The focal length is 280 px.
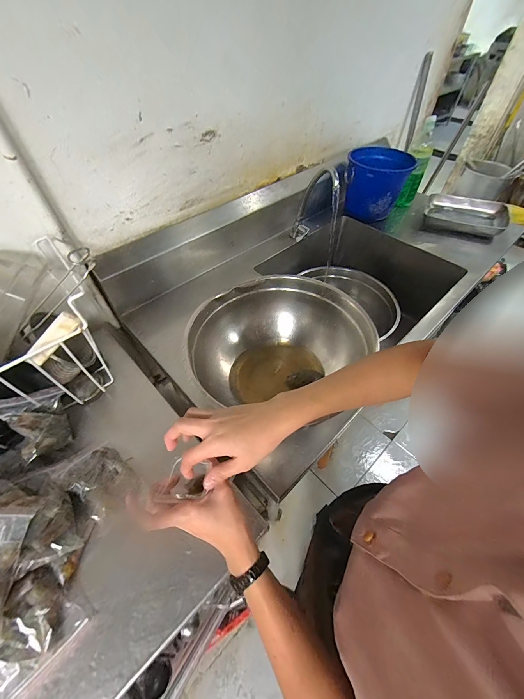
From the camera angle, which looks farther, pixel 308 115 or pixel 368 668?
pixel 308 115

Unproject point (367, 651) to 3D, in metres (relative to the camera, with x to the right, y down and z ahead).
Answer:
(0.080, 0.229, 0.213)

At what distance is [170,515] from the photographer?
1.019 feet

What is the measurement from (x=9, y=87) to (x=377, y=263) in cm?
98.8

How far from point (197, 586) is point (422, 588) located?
1.034 feet

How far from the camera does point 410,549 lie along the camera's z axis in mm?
241

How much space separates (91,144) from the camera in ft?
1.691

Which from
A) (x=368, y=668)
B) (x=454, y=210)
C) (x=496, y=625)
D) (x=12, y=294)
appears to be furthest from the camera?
(x=454, y=210)

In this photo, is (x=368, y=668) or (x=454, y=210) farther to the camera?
(x=454, y=210)

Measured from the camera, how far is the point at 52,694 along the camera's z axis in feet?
1.094

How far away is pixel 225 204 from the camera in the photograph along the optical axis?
0.777 m

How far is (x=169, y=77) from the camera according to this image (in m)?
0.536

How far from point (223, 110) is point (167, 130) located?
0.146 meters

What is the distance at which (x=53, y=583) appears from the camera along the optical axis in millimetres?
383

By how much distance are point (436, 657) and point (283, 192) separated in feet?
3.172

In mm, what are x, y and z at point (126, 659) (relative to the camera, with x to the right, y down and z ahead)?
(-170, 388, 351)

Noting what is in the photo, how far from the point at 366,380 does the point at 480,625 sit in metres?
0.213

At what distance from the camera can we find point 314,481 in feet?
4.207

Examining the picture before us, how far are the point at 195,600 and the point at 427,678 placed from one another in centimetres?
31.4

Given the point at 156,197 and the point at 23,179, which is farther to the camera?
the point at 156,197

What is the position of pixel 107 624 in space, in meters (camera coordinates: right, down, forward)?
(-0.206, 0.365, 0.373)

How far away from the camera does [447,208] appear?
41.95 inches

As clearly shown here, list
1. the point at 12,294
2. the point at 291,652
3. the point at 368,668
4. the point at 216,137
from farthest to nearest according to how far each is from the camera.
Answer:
the point at 216,137 > the point at 12,294 > the point at 291,652 > the point at 368,668
